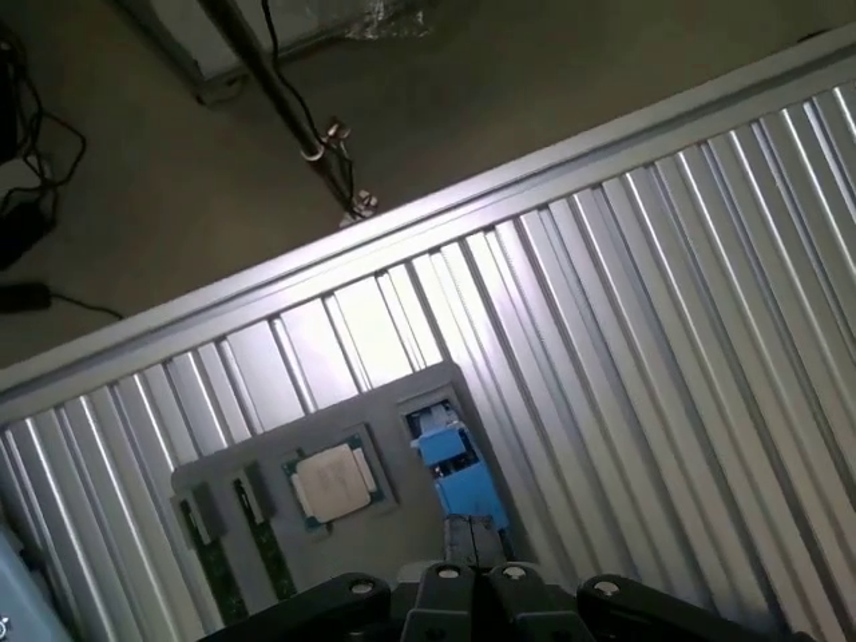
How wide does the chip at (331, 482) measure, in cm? 4.9 centimetres, roughly.
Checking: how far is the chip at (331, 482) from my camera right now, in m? The chip at (331, 482) sits about 0.329 metres away.
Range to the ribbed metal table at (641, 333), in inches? Around 13.9 inches.
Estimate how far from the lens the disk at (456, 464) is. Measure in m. Looks like 0.198 metres.
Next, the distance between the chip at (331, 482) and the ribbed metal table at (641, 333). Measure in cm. That's roughly 22.6 centimetres.
